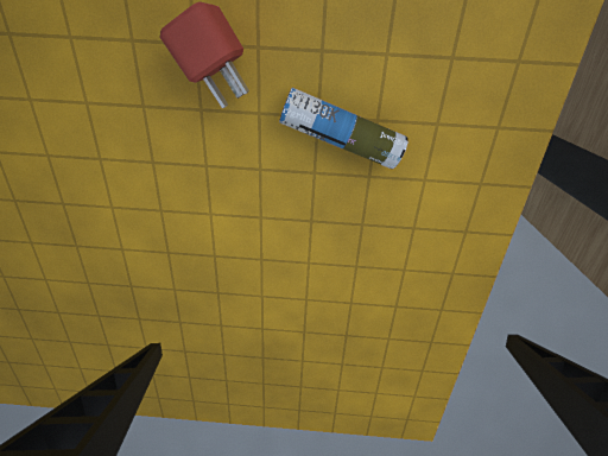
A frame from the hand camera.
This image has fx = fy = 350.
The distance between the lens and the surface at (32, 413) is 178 cm.
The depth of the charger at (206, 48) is 15 cm.
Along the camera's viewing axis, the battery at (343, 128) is 18 cm out.
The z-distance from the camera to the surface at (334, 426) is 32 cm.
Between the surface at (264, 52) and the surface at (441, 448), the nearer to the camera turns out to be the surface at (264, 52).
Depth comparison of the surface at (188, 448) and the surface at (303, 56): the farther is the surface at (188, 448).
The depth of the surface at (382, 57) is 18 cm.
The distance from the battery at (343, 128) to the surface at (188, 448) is 215 cm.
